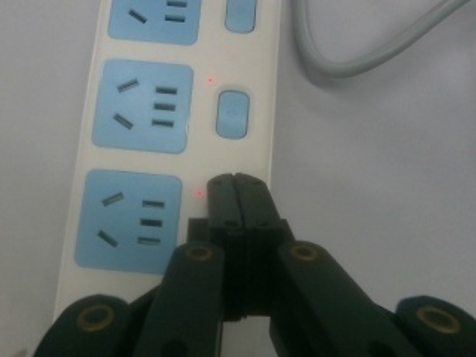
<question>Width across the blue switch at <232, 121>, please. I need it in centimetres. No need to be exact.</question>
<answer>1 centimetre</answer>
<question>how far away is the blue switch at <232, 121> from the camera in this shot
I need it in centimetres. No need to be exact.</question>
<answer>12 centimetres or so.</answer>
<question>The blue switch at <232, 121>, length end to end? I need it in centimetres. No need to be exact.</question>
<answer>My estimate is 2 centimetres.</answer>
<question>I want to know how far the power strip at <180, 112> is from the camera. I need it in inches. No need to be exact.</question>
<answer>Maybe 5 inches.</answer>
